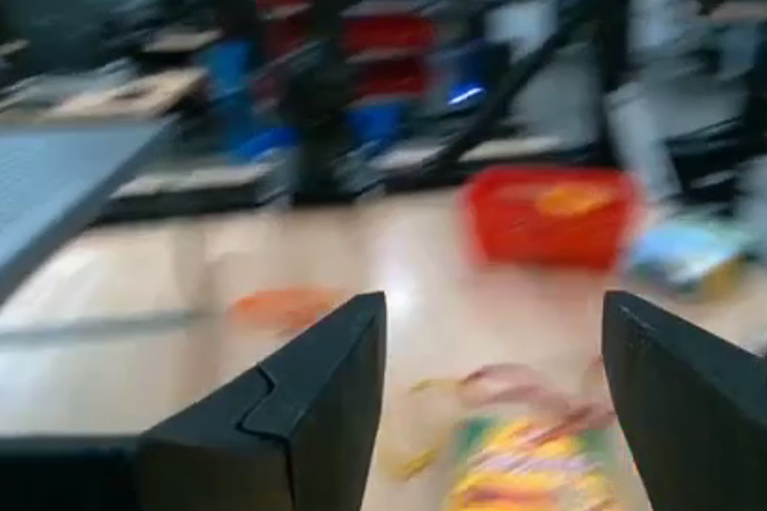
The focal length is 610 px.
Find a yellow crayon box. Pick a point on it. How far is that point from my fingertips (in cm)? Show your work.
Where the fingertips would meet: at (498, 323), depth: about 11.0 cm
Yellow crayon box: at (532, 502), depth: about 26.4 cm
Forward = object depth - fingertip depth = 26.4 - 11.0 = 15.4 cm
Right of the fingertips: about 2.9 cm
Down from the fingertips: about 10.5 cm
Straight-line distance = sqrt(forward^2 + right^2 + down^2) = sqrt(15.4^2 + 2.9^2 + 10.5^2) = 18.9 cm
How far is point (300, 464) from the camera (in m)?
0.06
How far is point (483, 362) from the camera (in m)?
0.41
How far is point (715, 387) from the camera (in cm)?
7.0
